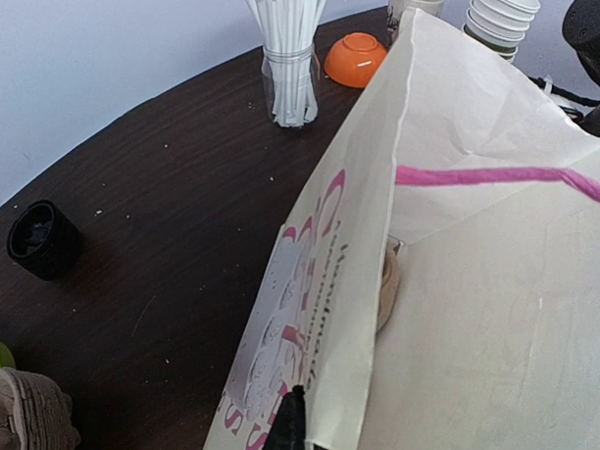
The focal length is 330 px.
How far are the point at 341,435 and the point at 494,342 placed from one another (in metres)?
0.16

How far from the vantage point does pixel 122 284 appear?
1.173 ft

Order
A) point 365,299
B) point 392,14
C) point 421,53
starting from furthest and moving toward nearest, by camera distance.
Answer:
point 392,14 → point 421,53 → point 365,299

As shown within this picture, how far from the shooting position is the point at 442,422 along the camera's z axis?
0.575ft

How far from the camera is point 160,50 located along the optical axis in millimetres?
469

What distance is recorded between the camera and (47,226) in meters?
0.34

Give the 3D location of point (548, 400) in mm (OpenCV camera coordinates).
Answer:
(136, 95, 127)

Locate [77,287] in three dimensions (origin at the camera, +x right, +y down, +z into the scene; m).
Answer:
(-0.289, 0.079, 0.357)

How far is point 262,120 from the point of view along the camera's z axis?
18.42 inches

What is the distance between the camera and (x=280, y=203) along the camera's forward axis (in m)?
0.40

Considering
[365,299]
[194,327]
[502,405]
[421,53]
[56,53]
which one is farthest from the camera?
[56,53]

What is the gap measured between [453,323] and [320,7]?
1.117 ft

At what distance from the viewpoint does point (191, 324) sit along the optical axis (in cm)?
33.3

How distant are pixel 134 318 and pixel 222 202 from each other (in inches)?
6.96

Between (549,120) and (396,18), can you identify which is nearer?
(549,120)

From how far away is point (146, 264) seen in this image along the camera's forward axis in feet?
1.21

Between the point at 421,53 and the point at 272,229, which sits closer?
the point at 421,53

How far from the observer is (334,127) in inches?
17.83

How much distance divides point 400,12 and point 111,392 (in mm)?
648

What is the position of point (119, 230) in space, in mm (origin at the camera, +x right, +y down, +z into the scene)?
(-240, 6, 393)

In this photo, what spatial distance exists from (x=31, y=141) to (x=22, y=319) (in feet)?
0.96

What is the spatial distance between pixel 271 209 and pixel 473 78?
31.4cm

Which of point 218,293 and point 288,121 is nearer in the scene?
point 218,293
